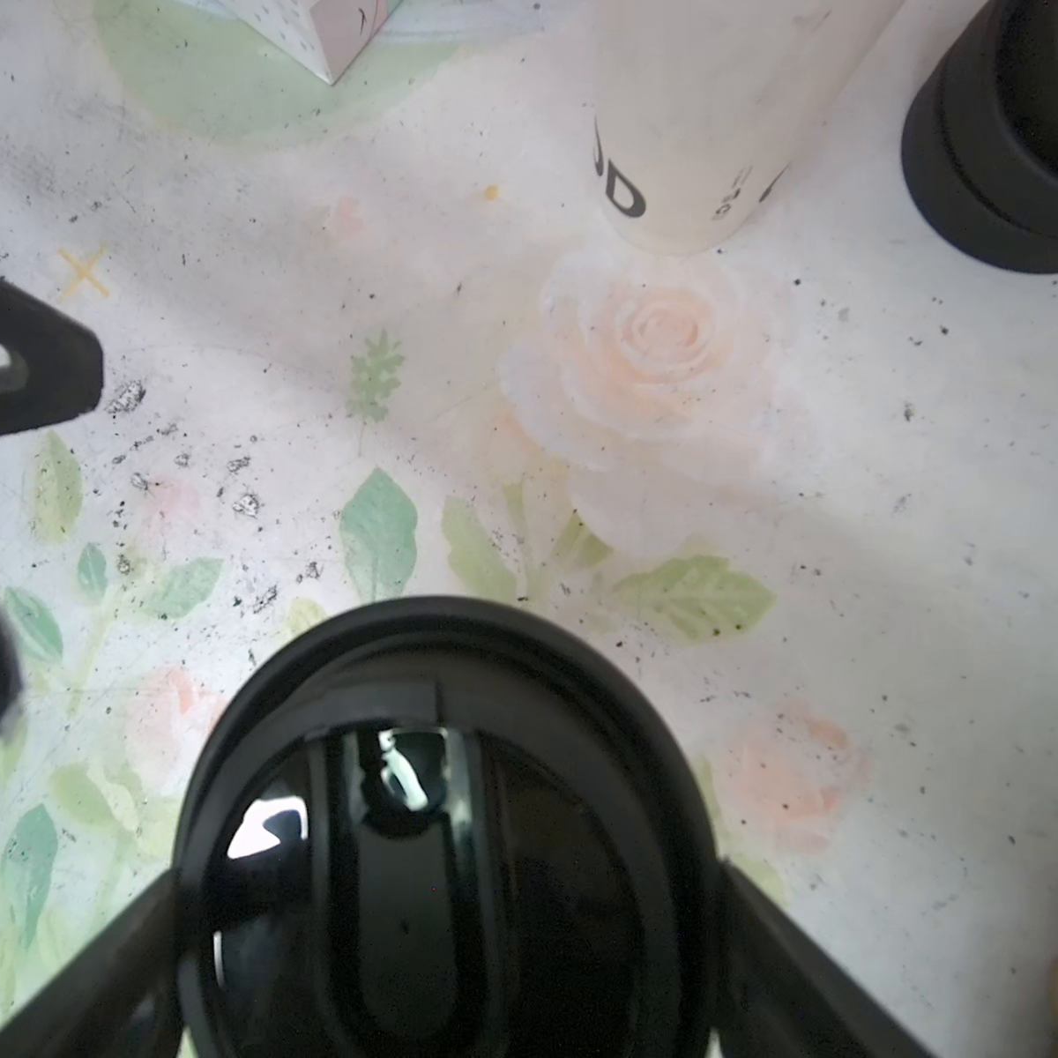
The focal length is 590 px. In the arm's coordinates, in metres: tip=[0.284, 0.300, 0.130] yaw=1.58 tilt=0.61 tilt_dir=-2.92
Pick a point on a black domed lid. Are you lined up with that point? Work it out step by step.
Black domed lid: pixel (444, 839)
Going straight down, the gripper lands at: (453, 891)
Offset right in the picture ≈ 0.000 m
Offset up in the picture ≈ 0.011 m
Picture right, in the arm's axes = (cos(yaw), sin(yaw)) = (cos(1.58), sin(1.58)) = (-0.009, 1.000)
Picture up, in the arm's axes = (-sin(yaw), cos(yaw)) = (-1.000, -0.009)
Move = offset right · picture right + offset up · picture up = 0.000 · (-0.009, 1.000) + 0.011 · (-1.000, -0.009) = (-0.011, 0.000) m
Target = tip + move = (0.284, 0.300) + (-0.011, 0.000) = (0.273, 0.300) m
Length of the move = √((-0.011)² + 0.000²) = 0.011 m
Lined up (within 0.02 m)? 0.011 < 0.02, so yes
